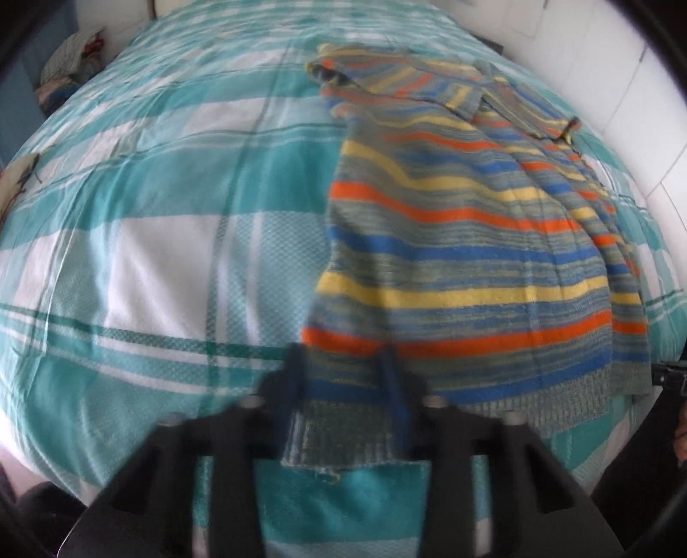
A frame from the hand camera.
Would you say the spot at (x=397, y=498) sits under 40 millimetres away from the camera?
No
Give the depth of the spot at (x=195, y=363) relative to the camera. Measure in mm. Tell me briefly.
It's 102 millimetres away.
I need to know which is nearer the camera, the spot at (x=425, y=455) or the spot at (x=296, y=241). Tell me briefly.
The spot at (x=425, y=455), I think.
